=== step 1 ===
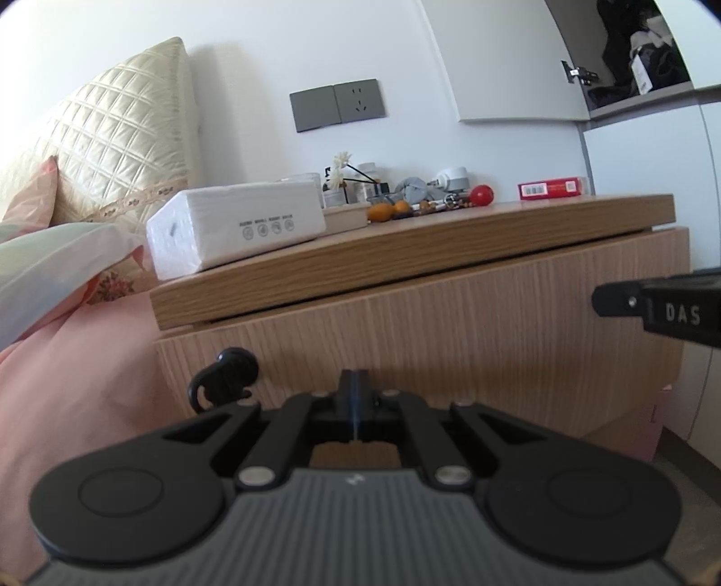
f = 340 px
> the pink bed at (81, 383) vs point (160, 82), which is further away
Point (160, 82) is the farther one.
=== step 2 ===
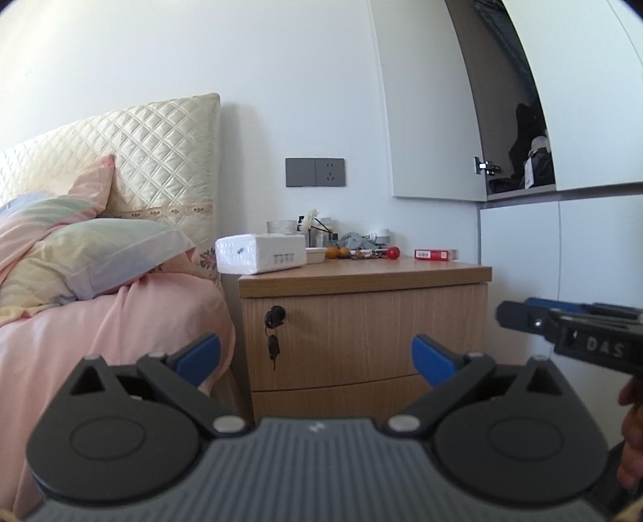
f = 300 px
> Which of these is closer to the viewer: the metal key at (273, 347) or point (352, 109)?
Looks like the metal key at (273, 347).
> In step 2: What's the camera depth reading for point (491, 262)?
Depth: 0.863 meters.
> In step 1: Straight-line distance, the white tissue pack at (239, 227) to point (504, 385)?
That's roughly 0.207 meters.
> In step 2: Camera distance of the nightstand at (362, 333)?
The camera is 0.420 meters from the nightstand at (362, 333).
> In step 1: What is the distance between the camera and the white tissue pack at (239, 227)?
Depth: 0.231 meters.
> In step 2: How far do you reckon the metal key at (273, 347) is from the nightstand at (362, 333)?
Roughly 0.128 meters.
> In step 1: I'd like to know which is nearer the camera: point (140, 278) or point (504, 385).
The nearer one is point (504, 385).
